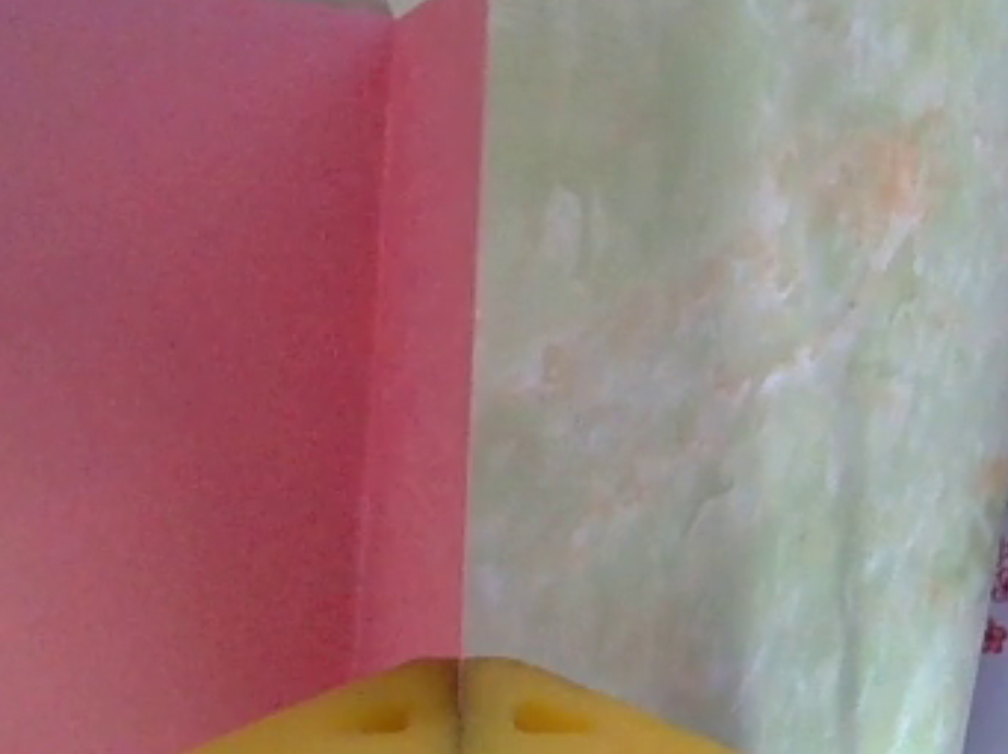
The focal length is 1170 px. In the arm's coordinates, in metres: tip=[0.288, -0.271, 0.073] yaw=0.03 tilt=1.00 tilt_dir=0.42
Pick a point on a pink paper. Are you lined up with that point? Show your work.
Pink paper: pixel (36, 288)
Where the gripper would land if lowered vertically: (23, 492)
Offset right in the picture ≈ 0.003 m
Offset up in the picture ≈ 0.023 m
Picture right, in the arm's axes = (cos(yaw), sin(yaw)) = (cos(0.03), sin(0.03)) = (1.000, 0.030)
Picture up, in the arm's axes = (-sin(yaw), cos(yaw)) = (-0.030, 1.000)
Move = offset right · picture right + offset up · picture up = 0.003 · (1.000, 0.030) + 0.023 · (-0.030, 1.000) = (0.002, 0.023) m
Target = tip + move = (0.288, -0.271) + (0.002, 0.023) = (0.290, -0.248) m
Distance to move = √(0.002² + 0.023²) = 0.023 m
Lined up (within 0.02 m)? 0.023 ≥ 0.02, so no
